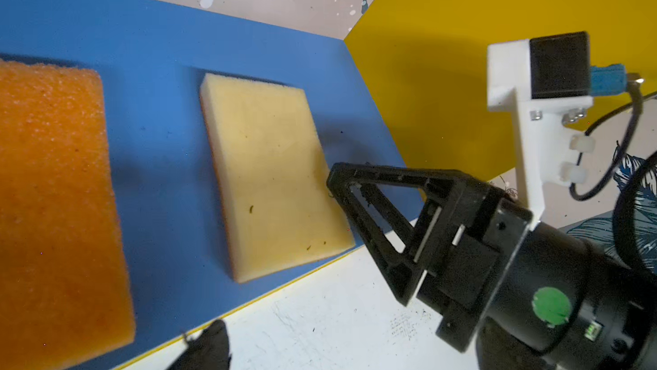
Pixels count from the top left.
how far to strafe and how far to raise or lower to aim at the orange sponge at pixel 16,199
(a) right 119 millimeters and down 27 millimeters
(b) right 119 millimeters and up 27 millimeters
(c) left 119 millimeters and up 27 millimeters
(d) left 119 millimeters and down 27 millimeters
c
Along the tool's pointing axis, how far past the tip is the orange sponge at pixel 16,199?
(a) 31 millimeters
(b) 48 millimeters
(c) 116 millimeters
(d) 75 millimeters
a
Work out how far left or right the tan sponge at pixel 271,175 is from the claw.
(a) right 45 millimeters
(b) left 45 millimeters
b
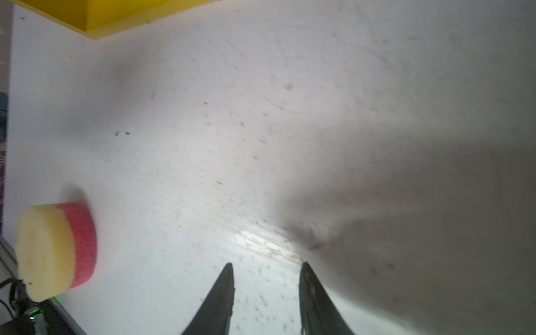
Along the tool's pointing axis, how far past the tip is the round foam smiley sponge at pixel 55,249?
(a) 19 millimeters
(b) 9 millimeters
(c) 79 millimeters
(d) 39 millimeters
c
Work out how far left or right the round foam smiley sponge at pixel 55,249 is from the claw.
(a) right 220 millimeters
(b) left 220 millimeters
b
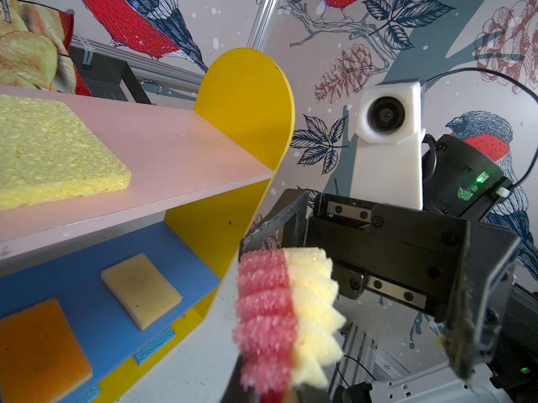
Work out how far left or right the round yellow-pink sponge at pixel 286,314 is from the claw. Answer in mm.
Right 5 millimeters
